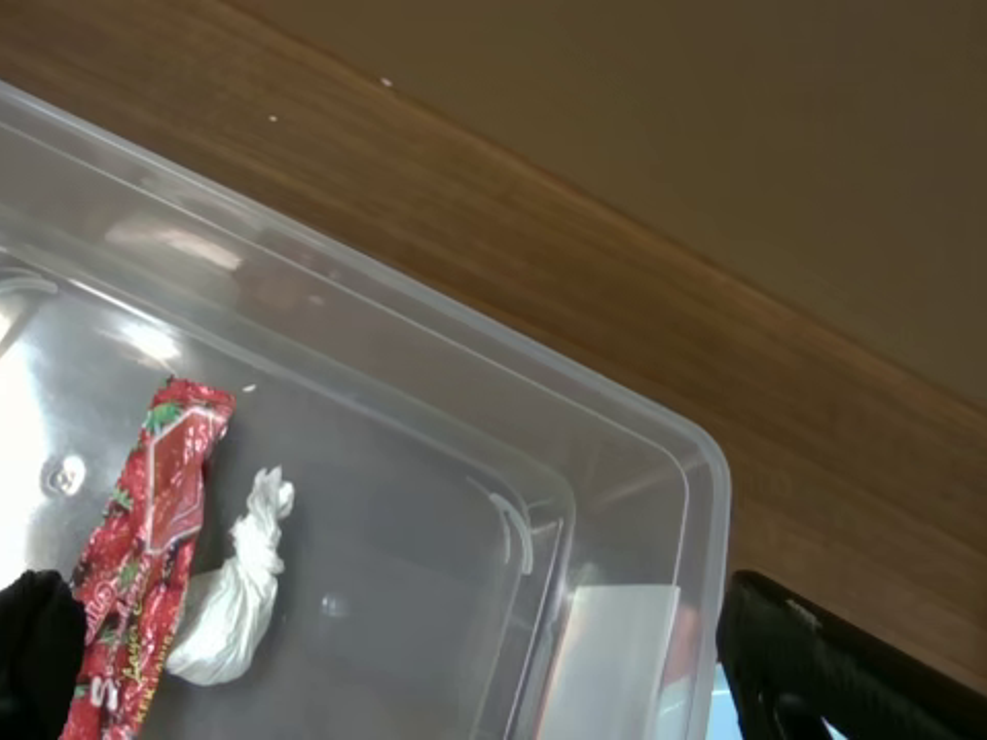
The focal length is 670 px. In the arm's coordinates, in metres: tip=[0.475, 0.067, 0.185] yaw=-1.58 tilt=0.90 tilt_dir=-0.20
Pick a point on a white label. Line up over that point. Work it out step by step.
White label: pixel (617, 638)
Where the gripper would land: (285, 648)
Gap right in the image: about 0.113 m
Gap up in the image: about 0.003 m
Image right, in the arm's axes = (cos(yaw), sin(yaw)) = (cos(-1.58), sin(-1.58)) = (-0.009, -1.000)
Image up, in the arm's axes = (-sin(yaw), cos(yaw)) = (1.000, -0.009)
Move = gap right * image right + gap up * image up = 0.113 * (-0.009, -1.000) + 0.003 * (1.000, -0.009) = (0.002, -0.113) m
Target = tip + move = (0.475, 0.067) + (0.002, -0.113) = (0.477, -0.046) m
Length of the move = sqrt(0.002^2 + (-0.113)^2) = 0.113 m
Lined up before moving (within 0.02 m)? 0.113 >= 0.02, so no
